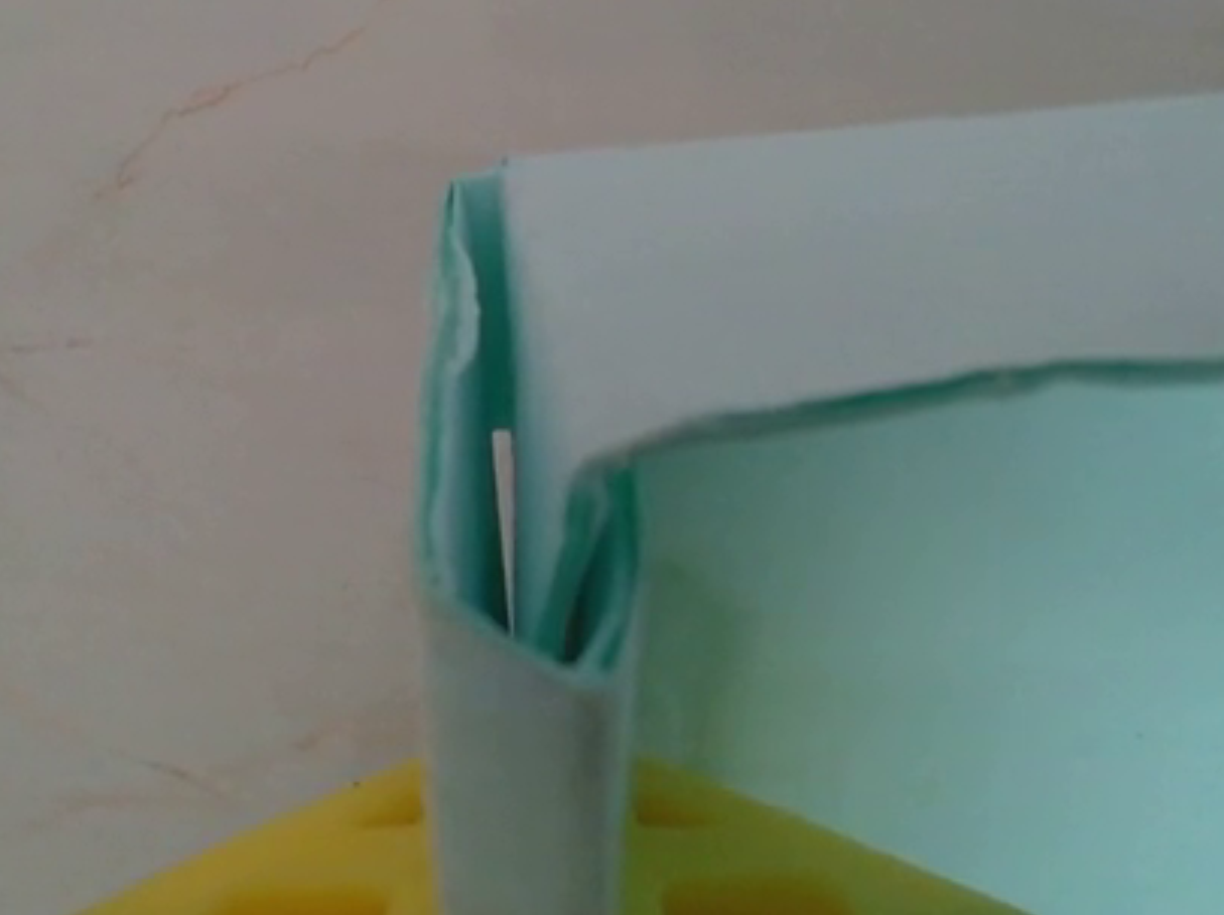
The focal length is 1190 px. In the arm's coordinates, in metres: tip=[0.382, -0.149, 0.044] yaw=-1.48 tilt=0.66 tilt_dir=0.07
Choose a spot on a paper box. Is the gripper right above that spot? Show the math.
Paper box: pixel (995, 484)
Where the gripper would land: (535, 765)
Offset right in the picture ≈ 0.051 m
Offset up in the picture ≈ 0.029 m
Picture right, in the arm's axes = (cos(yaw), sin(yaw)) = (cos(-1.48), sin(-1.48)) = (0.091, -0.996)
Picture up, in the arm's axes = (-sin(yaw), cos(yaw)) = (0.996, 0.091)
Move = offset right × picture right + offset up × picture up = 0.051 × (0.091, -0.996) + 0.029 × (0.996, 0.091) = (0.034, -0.048) m
New position = tip + move = (0.382, -0.149) + (0.034, -0.048) = (0.416, -0.197) m
Length of the move = √(0.034² + (-0.048)²) = 0.059 m
Lined up (within 0.02 m)? 0.059 ≥ 0.02, so no
